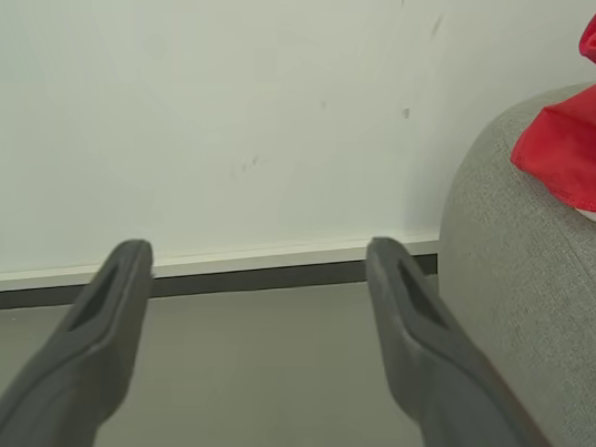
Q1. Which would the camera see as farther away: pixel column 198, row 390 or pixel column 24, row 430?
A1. pixel column 198, row 390

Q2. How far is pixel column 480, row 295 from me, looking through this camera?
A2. 41.1 cm

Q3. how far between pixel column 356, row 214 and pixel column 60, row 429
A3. 63.8 cm

